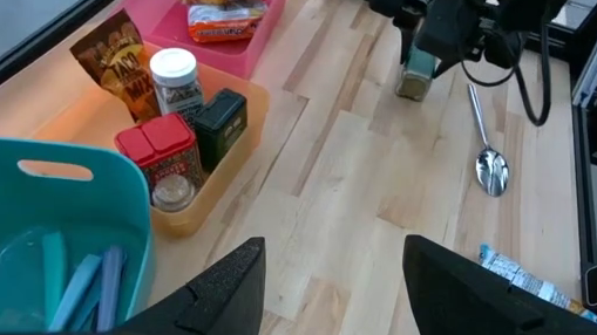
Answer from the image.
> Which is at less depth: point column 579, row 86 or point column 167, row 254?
In the depth comparison of point column 579, row 86 and point column 167, row 254, the closer one is point column 167, row 254.
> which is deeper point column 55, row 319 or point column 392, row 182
Measured from the camera, the farther of point column 55, row 319 and point column 392, row 182 is point column 392, row 182.
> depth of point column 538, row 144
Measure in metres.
The z-distance from the camera to point column 538, row 144 is 0.517 meters.
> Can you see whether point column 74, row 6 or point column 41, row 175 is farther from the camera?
Of point column 74, row 6 and point column 41, row 175, the camera is farther from point column 74, row 6.
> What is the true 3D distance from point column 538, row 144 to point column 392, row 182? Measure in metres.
Measured point to point, point column 538, row 144 and point column 392, row 182 are 0.231 meters apart.
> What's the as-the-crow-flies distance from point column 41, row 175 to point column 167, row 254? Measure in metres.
The actual distance between point column 41, row 175 and point column 167, row 254 is close to 0.131 meters.
